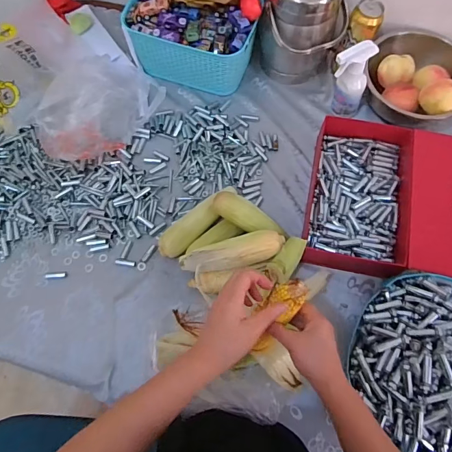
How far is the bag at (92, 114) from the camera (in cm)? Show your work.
Endpoints: (128, 64), (54, 158)
Real size ~ 25.1 cm
Size in pixels = sqrt((128 - 54)**2 + (158 - 64)**2) = 120 px
Focal length ~ 390 px
Distance from the camera = focal length * real size / size in pixels = 390 * 25.1 / 120 = 81.6 cm
